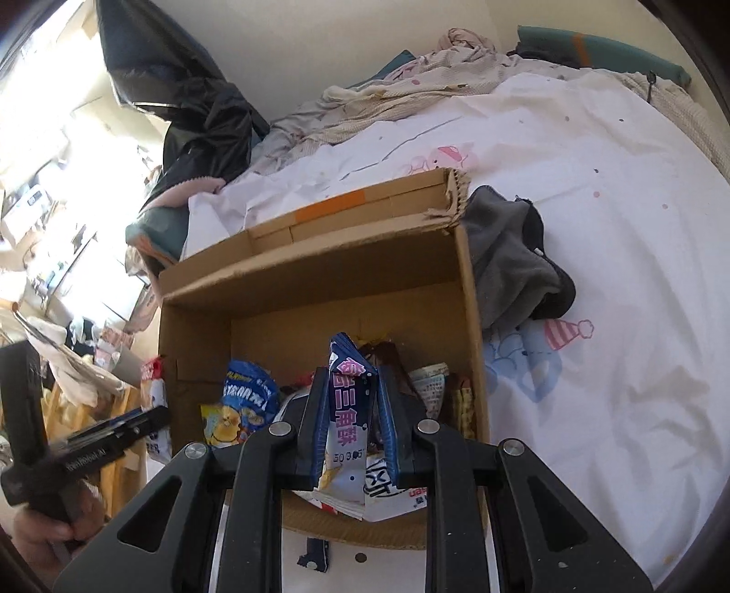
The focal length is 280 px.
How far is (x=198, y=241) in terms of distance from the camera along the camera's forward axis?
510 mm

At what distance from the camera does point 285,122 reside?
3.284 ft

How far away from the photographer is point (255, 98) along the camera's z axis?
3.956 ft

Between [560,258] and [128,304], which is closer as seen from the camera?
[560,258]

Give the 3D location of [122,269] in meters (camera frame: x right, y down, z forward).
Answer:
(-2.213, -0.323, 1.996)

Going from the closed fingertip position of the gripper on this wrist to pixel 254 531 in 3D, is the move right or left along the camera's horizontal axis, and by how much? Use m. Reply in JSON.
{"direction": "left", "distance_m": 0.022}

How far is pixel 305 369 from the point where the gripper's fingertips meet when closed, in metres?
0.153

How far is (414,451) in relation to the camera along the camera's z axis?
0.072 meters

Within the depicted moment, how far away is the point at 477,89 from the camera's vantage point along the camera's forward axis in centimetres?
53.8

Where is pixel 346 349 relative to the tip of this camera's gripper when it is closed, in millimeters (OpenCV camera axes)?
(-4, -16, -6)

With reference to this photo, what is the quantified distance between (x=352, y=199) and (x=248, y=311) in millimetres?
180

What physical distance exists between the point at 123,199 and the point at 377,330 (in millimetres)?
3169

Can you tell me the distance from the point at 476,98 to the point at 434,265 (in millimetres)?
606

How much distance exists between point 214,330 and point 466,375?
10.75 inches

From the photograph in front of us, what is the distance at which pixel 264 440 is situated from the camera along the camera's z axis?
7.1 centimetres

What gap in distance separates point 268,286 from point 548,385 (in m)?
0.254

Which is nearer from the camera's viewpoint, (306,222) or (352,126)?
(306,222)

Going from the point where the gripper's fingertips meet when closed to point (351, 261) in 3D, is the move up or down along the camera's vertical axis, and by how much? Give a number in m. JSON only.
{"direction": "up", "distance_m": 0.064}

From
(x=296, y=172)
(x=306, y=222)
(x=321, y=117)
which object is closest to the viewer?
(x=306, y=222)

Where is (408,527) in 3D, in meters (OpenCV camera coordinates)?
(0.034, 0.139, 0.132)

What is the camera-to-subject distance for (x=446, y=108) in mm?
561

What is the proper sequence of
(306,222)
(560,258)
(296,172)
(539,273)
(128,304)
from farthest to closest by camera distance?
(128,304), (296,172), (306,222), (560,258), (539,273)

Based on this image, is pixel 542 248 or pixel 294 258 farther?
pixel 542 248

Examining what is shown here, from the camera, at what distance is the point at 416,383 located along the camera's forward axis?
190 millimetres

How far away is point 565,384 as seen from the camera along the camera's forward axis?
183mm

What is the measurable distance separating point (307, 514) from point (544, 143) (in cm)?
57.5

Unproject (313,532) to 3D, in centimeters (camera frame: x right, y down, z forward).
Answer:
(-2.6, 14.6, 13.5)
